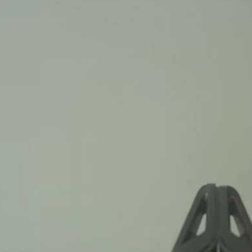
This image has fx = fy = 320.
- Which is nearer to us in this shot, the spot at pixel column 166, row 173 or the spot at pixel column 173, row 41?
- the spot at pixel column 173, row 41
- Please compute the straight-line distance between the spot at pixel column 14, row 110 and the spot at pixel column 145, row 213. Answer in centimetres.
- 38.2 cm
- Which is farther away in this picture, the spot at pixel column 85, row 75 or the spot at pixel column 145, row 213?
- the spot at pixel column 145, row 213
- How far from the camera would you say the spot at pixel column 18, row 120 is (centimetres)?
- 73.4 cm
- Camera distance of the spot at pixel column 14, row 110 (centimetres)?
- 72.5 cm
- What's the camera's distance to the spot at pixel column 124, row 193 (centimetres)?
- 80.8 cm
